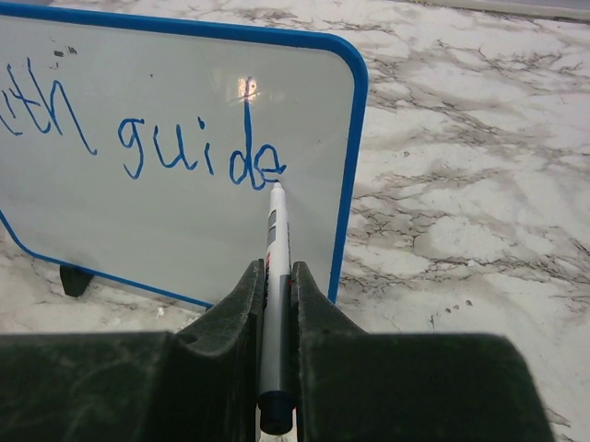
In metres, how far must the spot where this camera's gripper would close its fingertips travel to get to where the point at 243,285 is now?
0.031

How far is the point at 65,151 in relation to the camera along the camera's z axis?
239 millimetres

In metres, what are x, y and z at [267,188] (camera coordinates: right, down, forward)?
(-0.017, -0.020, 0.206)

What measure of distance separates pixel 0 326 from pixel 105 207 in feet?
0.586

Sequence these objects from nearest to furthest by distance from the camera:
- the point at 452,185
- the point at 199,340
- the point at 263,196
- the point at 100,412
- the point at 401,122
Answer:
the point at 100,412
the point at 199,340
the point at 263,196
the point at 452,185
the point at 401,122

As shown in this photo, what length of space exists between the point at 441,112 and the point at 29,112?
0.385 m

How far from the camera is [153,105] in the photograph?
0.196 m

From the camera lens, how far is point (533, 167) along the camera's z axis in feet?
1.187

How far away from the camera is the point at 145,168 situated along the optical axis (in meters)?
0.226

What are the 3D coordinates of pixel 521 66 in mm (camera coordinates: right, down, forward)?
(274, -193, 437)

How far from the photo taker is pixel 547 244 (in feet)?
1.046

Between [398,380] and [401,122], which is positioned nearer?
[398,380]

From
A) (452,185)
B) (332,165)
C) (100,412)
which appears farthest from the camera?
(452,185)

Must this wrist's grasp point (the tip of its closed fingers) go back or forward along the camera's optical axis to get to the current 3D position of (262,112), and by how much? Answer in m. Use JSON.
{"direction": "forward", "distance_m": 0.030}

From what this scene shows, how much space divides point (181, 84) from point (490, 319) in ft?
0.932

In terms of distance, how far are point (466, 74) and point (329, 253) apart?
0.352 metres

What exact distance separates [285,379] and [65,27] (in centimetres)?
20.6

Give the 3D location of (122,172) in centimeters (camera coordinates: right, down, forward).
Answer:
(-11.5, -3.3, 23.5)

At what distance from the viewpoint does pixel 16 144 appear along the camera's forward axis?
0.822 ft

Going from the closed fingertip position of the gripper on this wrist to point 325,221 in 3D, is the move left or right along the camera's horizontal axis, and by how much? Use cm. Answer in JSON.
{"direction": "right", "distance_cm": 2.2}

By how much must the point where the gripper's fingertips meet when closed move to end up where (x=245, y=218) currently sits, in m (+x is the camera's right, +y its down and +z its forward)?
(-0.027, -0.023, 0.076)

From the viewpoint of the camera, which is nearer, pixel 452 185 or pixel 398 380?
pixel 398 380

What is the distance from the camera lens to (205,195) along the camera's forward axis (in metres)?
0.224

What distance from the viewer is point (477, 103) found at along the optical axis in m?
0.412

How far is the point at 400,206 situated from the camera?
0.351m

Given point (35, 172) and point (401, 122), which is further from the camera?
point (401, 122)

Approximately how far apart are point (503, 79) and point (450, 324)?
315 millimetres
